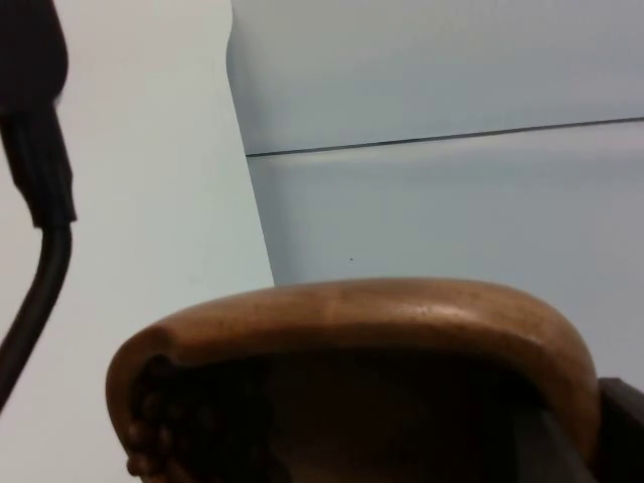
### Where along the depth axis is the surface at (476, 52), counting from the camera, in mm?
469 mm

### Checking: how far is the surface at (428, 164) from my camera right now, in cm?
52.3 cm

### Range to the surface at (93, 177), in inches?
17.0 in

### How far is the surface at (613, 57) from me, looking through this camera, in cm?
43.1 cm

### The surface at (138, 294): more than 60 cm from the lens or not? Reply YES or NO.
NO

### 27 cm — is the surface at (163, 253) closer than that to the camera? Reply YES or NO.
NO

